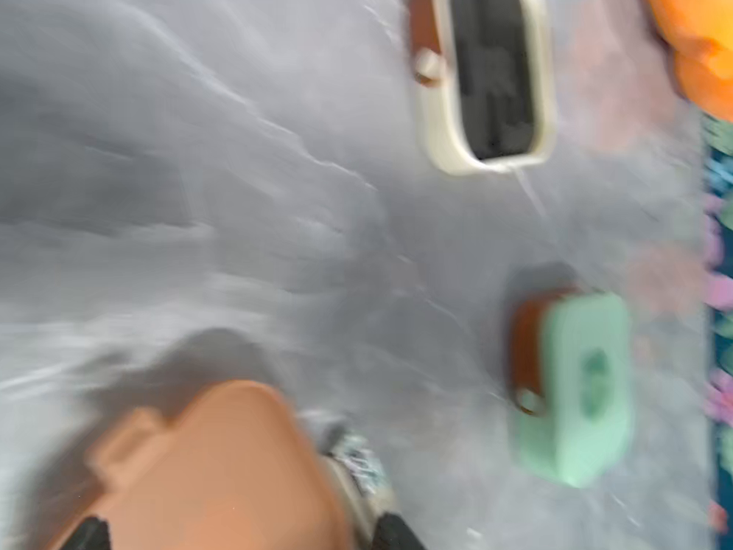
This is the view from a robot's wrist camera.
What is the depth value of the surface at (283,100)? No need to be exact. Reply in plain English. -> That's 21 cm.
I want to know how far the surface at (338,249) is from the camera. No need to be exact. Reply in plain English. -> It's 23 cm away.
Quick sanity check: the surface at (74,456) more than 20 cm out from the camera? -> No
How much distance separates the camera from the surface at (566,217)? No need to be exact. Reply in plain English. -> Its depth is about 40 cm.
how far past the surface at (221,455) is the surface at (669,331), depth-wise
No need to be exact. Reply in plain English. -> Roughly 39 cm.
I want to know how far the surface at (247,354) is from the camera. No need to be exact. Reply in plain English. -> That's 19 cm.
How far apart, point to point, are the surface at (566,217) and the surface at (74,456)? No need to be exact. Reply in plain English. -> Roughly 36 cm.
